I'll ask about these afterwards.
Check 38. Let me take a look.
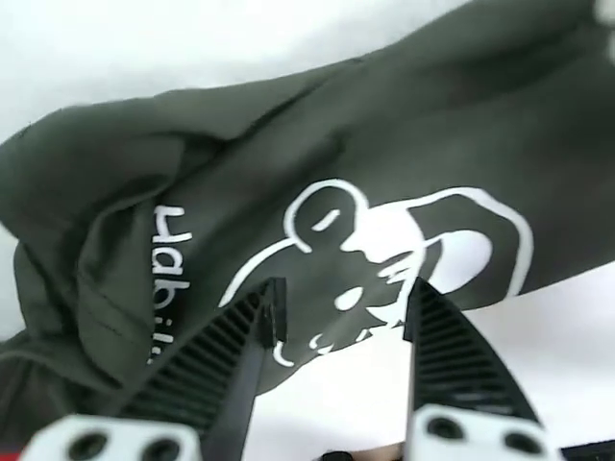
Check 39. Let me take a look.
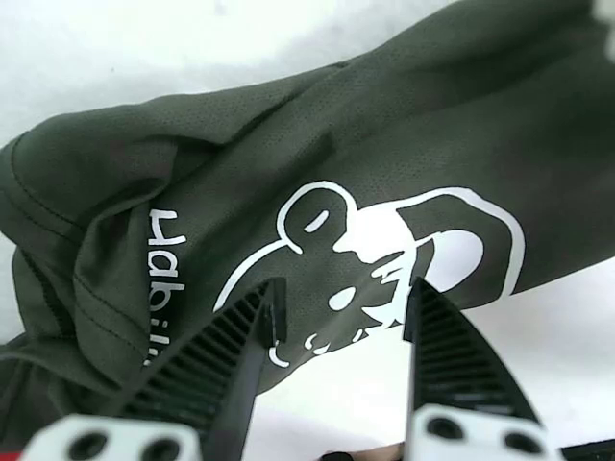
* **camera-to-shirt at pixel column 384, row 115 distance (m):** 0.147
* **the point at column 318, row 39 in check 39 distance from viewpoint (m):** 0.156
